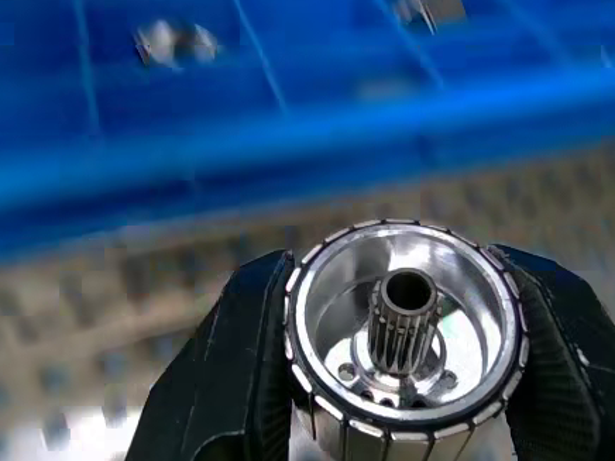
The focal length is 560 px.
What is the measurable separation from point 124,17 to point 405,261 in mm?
174

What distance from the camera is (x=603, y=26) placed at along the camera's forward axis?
8.86 inches

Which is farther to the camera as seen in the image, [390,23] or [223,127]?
[390,23]

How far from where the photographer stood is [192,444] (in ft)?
0.20

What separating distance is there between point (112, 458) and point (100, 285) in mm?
47

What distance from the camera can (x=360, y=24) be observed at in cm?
22.5

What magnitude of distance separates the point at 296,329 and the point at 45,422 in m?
0.10

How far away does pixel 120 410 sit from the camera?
0.14 metres

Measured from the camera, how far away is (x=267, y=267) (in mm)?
87

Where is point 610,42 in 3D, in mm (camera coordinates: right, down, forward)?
(127, -79, 224)

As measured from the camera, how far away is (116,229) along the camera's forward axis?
14.0cm

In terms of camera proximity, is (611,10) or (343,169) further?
(611,10)

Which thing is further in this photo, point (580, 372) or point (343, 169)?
point (343, 169)

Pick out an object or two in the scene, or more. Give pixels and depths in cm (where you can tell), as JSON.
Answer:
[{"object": "metal roller", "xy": [404, 346], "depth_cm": 7.7}, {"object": "blue tray", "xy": [303, 134]}]

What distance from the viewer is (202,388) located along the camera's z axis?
6.5 cm

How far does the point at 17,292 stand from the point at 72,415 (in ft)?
0.13

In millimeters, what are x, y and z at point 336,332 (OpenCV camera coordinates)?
(5, 16, 86)

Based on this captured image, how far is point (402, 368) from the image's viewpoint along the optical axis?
8.0 centimetres
